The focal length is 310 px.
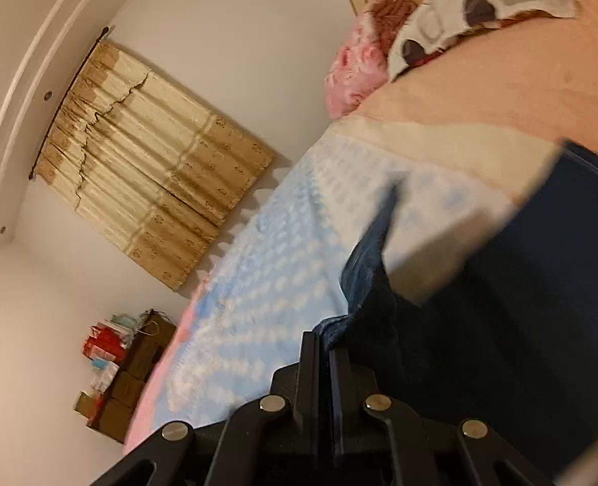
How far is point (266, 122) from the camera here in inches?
89.23

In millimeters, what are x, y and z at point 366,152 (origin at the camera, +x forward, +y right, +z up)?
(614, 136, 188)

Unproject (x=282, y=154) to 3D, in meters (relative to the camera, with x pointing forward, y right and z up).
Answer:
(2.357, -0.132, 0.684)

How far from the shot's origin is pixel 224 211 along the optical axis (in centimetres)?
243.0

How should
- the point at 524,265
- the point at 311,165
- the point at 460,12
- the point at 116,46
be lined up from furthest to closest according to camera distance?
the point at 116,46
the point at 311,165
the point at 460,12
the point at 524,265

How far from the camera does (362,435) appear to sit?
2.56 inches

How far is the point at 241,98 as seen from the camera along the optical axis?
2188 mm

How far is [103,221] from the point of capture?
2413 mm

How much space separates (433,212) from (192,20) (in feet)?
8.520

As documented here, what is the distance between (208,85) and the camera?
2.137 meters

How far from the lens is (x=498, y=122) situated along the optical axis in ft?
0.874

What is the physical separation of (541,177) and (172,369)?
104.0 cm

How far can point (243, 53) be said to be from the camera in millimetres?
2059

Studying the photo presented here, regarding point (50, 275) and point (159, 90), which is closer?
point (159, 90)

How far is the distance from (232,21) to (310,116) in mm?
1032

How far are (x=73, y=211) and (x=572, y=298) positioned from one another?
10.733 ft

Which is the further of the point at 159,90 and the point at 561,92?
the point at 159,90

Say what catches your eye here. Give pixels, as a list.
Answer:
- bedspread (264, 276)
